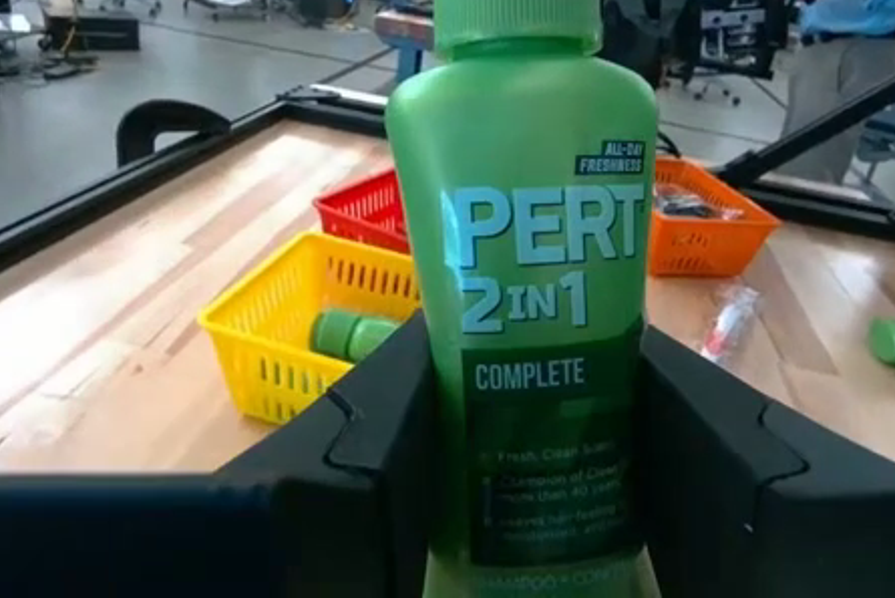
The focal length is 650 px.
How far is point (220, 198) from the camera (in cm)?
65.1
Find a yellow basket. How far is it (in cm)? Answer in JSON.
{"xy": [326, 272], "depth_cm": 45.4}
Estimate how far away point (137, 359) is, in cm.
40.7
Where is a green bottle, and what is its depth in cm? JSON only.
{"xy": [523, 125], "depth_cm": 7.9}
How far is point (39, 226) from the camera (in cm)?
50.7
